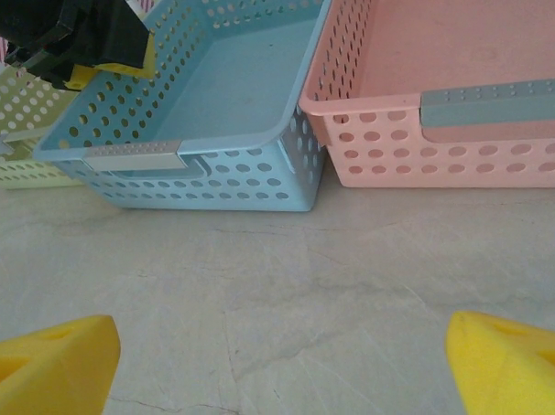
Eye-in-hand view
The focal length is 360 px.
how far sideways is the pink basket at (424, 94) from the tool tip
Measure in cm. 6.7cm to the right
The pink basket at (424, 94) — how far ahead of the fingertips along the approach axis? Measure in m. 0.103m
